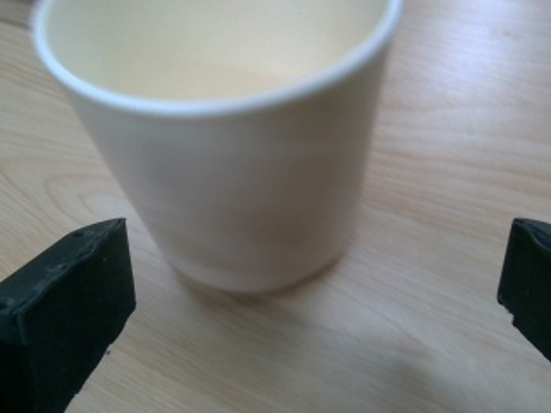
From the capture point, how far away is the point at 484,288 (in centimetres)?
13.5

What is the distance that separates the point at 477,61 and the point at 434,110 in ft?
0.161

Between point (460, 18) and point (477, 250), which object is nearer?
point (477, 250)

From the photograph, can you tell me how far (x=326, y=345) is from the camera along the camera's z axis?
0.421 ft

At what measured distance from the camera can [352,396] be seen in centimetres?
11.9

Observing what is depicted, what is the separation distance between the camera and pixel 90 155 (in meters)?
0.181

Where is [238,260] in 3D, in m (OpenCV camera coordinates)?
(-0.012, 0.017, 0.120)

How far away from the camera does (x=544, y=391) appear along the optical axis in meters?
0.116

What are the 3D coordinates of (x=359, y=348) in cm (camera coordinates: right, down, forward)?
(2.9, 4.9, 12.7)

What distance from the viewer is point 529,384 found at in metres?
0.118

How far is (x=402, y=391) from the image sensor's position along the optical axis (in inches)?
4.70

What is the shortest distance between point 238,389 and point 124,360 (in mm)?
41

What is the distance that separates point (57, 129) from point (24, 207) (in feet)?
0.153

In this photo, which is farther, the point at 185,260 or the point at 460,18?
the point at 460,18

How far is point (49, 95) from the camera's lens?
20.7 centimetres

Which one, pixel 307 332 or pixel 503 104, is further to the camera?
pixel 503 104

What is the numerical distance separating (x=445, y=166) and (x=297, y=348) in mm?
103

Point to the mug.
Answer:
[221,147]
